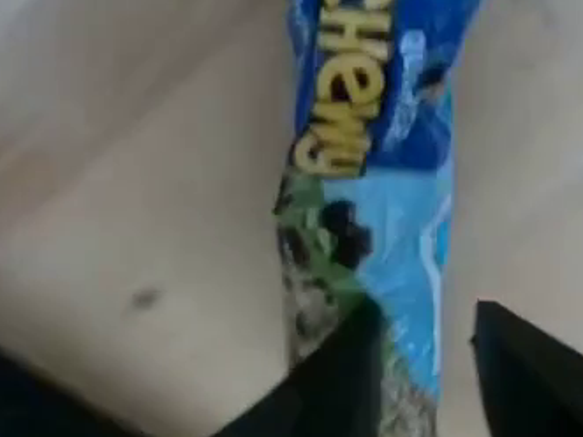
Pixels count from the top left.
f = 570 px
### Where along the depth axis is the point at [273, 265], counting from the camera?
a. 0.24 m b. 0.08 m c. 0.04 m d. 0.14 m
d

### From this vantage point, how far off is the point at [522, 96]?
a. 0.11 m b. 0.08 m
a

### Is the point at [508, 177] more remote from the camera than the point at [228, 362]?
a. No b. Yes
a

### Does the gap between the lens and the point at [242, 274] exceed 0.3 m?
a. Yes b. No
b

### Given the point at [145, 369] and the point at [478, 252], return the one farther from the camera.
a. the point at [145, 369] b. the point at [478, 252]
a

